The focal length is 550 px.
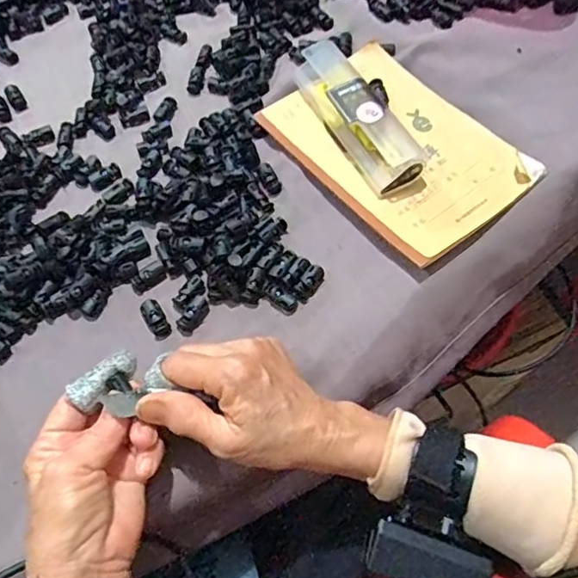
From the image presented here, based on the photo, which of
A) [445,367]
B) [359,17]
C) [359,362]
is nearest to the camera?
[359,362]

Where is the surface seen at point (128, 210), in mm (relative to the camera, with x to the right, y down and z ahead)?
(-131, -64, 444)

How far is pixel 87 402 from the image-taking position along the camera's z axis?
33.2 cm

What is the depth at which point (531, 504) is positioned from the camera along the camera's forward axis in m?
0.304

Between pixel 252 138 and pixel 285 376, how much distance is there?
234mm

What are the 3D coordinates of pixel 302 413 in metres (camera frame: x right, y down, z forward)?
(0.008, 0.074, 0.326)

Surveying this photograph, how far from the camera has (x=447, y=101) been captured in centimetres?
48.7

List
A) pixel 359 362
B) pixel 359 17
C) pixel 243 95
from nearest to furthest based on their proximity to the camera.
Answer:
pixel 359 362 < pixel 243 95 < pixel 359 17

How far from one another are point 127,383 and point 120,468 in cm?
5.1

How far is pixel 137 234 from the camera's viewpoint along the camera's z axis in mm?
434

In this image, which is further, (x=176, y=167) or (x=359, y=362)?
(x=176, y=167)

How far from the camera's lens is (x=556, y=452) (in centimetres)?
32.3

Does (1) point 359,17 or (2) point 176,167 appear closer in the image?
(2) point 176,167

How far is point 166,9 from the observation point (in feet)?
1.860

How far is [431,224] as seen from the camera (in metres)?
0.430

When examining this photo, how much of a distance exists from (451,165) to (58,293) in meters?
0.328

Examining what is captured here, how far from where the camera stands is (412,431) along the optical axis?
326 mm

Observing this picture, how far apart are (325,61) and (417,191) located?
14.2 centimetres

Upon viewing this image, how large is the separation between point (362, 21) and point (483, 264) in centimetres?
28.0

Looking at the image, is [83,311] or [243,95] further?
[243,95]

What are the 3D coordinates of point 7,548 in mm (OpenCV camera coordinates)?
(-166, 153, 321)

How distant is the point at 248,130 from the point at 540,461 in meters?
0.345

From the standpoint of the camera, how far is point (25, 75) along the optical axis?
0.531 meters
